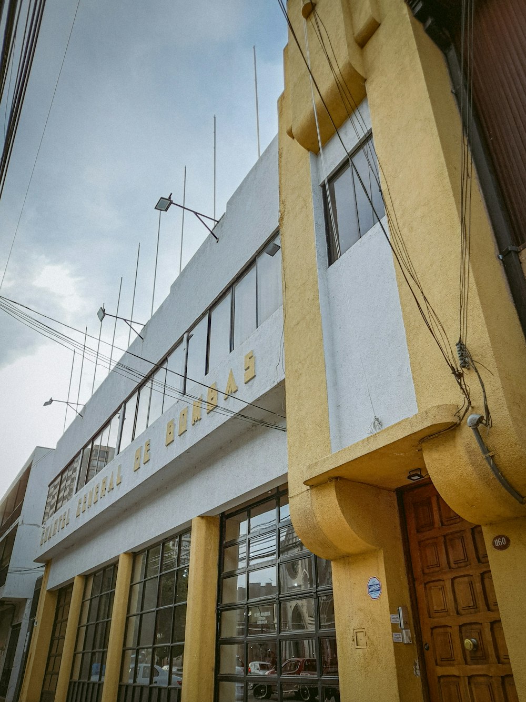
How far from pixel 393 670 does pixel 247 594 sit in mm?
3922

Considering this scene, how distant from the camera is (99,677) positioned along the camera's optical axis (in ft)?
41.6

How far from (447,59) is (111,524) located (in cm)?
1309

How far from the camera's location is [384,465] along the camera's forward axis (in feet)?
16.6

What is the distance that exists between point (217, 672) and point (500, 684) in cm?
519

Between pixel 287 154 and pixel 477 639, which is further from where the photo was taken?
pixel 287 154

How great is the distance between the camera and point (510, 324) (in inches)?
184

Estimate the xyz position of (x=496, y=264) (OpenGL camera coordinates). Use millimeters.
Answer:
(2264, 833, -5090)

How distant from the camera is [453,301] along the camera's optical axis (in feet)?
15.4

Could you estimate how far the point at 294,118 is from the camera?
7.62 metres

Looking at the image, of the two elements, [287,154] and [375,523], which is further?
[287,154]

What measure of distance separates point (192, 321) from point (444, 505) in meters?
7.17

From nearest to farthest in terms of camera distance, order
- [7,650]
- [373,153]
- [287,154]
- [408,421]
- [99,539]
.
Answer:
[408,421], [373,153], [287,154], [99,539], [7,650]

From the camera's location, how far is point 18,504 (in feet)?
87.3

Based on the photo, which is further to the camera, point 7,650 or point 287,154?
point 7,650

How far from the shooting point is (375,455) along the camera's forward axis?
15.9 feet

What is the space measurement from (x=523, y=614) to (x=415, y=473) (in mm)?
1556

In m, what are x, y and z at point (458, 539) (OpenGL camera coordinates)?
(1.96, -1.89, -5.28)

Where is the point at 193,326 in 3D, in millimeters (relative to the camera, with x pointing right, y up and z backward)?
(-1498, 530, -11383)

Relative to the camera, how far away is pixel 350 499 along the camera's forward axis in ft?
17.6

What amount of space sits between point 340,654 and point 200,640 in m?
3.93

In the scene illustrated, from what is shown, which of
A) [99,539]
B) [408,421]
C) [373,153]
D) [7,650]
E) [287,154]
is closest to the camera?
[408,421]

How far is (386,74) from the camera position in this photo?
6.37m
